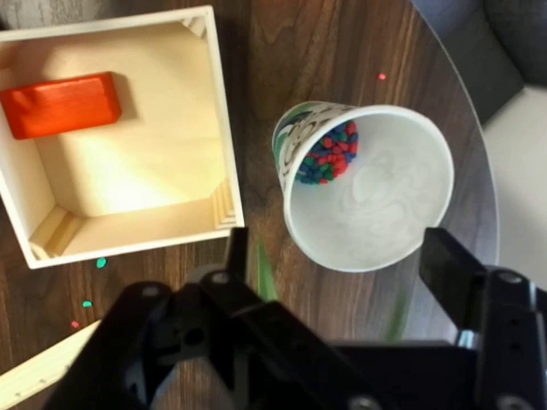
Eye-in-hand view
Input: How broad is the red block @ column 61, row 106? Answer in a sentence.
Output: In reality, the red block @ column 61, row 106 is 0.030 meters wide.
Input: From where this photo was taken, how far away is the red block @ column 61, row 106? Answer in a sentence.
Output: The camera sees the red block @ column 61, row 106 at a depth of 0.249 meters.
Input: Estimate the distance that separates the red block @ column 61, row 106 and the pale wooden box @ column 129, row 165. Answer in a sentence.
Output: The segment joining the red block @ column 61, row 106 and the pale wooden box @ column 129, row 165 has a length of 0.064 meters.
